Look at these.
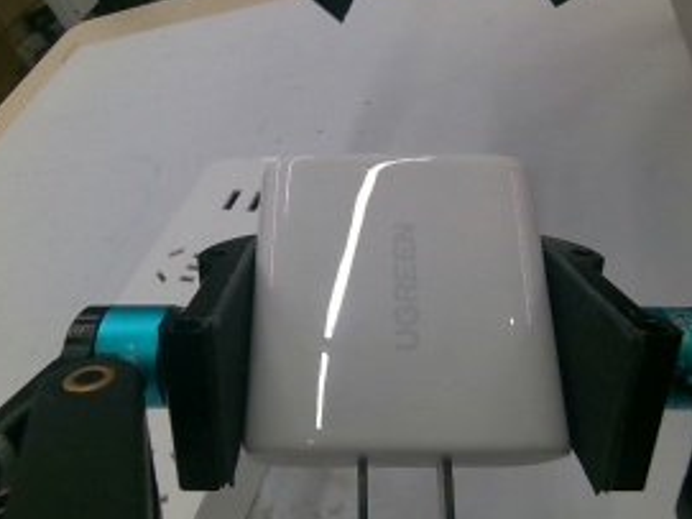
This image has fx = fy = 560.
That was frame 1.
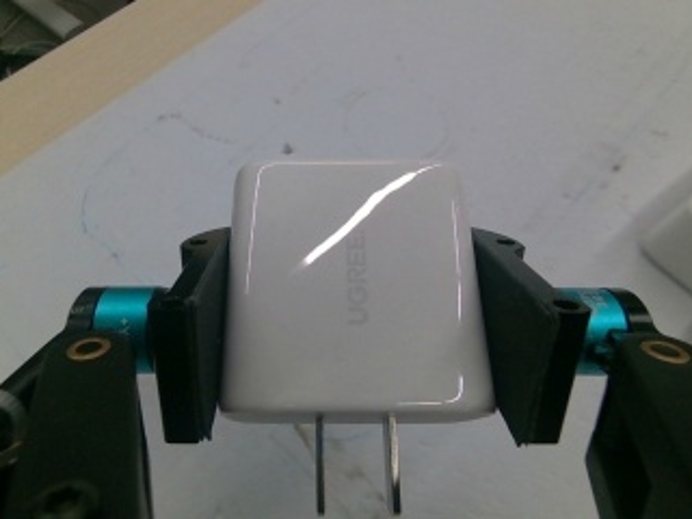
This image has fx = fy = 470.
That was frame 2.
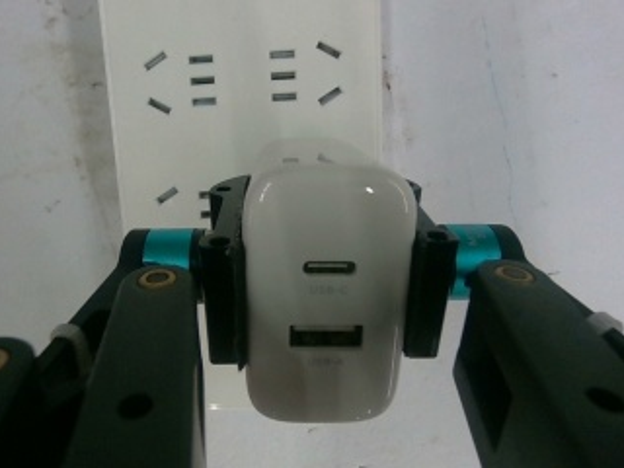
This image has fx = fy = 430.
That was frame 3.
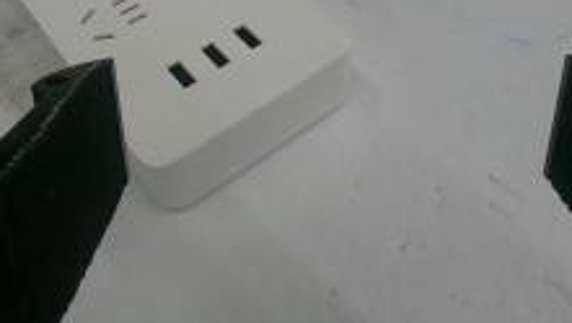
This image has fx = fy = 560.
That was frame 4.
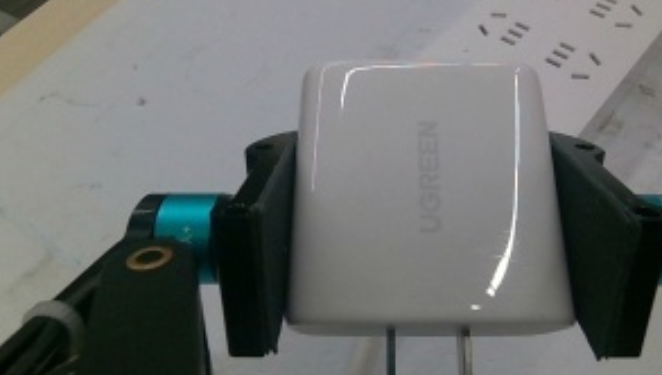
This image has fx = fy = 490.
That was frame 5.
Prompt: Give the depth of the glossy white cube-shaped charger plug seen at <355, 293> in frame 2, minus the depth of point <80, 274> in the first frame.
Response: -8.6 inches.

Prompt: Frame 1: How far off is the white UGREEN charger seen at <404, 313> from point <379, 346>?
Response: 0.3 inches.

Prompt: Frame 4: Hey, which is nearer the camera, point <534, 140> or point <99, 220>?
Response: Point <99, 220>.

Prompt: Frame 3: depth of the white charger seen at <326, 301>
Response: 3.5 inches.

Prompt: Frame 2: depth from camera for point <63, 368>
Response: 2.5 inches.

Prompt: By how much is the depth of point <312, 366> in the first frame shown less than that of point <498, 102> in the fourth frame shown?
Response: 5.1 inches.

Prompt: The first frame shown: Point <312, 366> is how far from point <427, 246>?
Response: 1.1 inches.

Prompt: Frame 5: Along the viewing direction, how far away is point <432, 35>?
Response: 11.2 inches.

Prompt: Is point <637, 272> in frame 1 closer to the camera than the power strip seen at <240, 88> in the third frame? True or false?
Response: False.

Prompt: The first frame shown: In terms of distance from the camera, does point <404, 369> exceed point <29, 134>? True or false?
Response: False.

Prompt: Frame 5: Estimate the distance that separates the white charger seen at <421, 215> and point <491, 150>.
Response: 0.8 inches.

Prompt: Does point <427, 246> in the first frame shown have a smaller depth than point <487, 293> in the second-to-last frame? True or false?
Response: True.

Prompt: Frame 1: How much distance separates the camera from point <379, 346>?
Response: 3.5 inches.

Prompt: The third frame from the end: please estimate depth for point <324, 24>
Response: 5.0 inches.

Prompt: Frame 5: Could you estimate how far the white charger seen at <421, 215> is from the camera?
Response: 3.6 inches.

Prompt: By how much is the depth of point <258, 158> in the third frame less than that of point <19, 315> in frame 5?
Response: 4.2 inches.

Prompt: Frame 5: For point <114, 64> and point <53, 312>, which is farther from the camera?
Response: Point <114, 64>.

